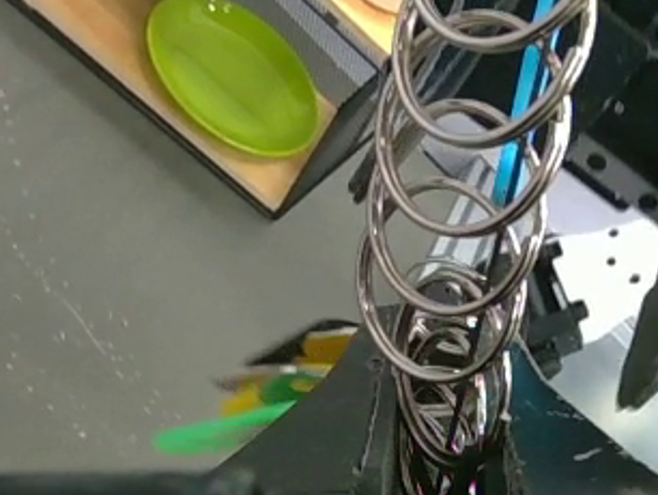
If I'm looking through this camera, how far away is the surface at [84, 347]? Around 49.5 centimetres
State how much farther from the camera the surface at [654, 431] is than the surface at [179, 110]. Around 21.6 centimetres
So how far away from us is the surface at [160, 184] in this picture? Around 59.2 centimetres
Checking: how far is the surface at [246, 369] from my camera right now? Around 55.3 centimetres
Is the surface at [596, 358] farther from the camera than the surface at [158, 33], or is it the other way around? The surface at [596, 358]
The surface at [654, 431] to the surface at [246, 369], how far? Around 49.4 centimetres
